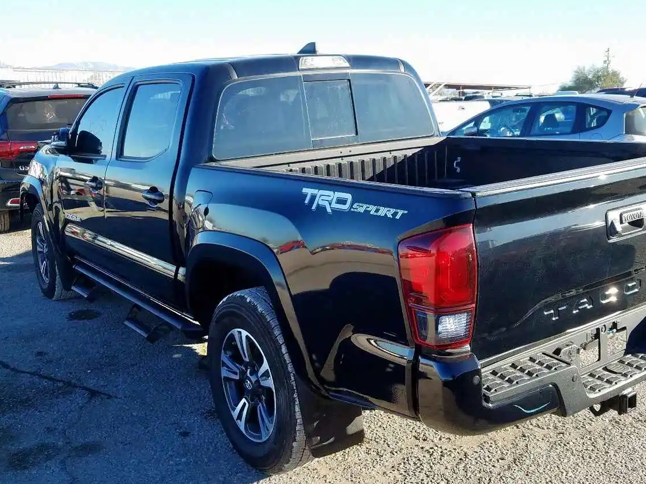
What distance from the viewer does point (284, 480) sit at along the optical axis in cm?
350

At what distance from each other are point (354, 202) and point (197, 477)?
1.71 metres

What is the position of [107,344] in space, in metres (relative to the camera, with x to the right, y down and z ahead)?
(-1.64, 0.78, 5.44)

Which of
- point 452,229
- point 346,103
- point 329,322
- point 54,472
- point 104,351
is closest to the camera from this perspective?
point 452,229

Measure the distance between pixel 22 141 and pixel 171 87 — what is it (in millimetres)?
5718

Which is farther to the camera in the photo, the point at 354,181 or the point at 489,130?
the point at 489,130

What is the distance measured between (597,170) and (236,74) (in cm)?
211

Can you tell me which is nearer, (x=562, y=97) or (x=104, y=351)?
(x=104, y=351)

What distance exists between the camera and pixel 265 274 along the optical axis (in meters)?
3.24

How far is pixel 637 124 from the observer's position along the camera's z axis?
8.34 m

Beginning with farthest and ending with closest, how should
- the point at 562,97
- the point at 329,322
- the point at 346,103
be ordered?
the point at 562,97 > the point at 346,103 > the point at 329,322

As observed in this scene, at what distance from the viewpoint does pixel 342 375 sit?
2.91m

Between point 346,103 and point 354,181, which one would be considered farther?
point 346,103

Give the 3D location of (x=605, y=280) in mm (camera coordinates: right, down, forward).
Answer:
(1228, 170, 3003)

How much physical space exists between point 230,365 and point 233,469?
525mm

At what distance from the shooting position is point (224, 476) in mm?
3546

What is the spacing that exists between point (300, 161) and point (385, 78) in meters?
1.01

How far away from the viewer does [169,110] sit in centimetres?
421

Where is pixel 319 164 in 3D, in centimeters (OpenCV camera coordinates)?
(-2, -47, 424)

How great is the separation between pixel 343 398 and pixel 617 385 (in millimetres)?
1162

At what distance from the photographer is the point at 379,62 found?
4753 millimetres

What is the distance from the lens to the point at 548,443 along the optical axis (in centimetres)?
365

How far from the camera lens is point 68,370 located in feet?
16.3
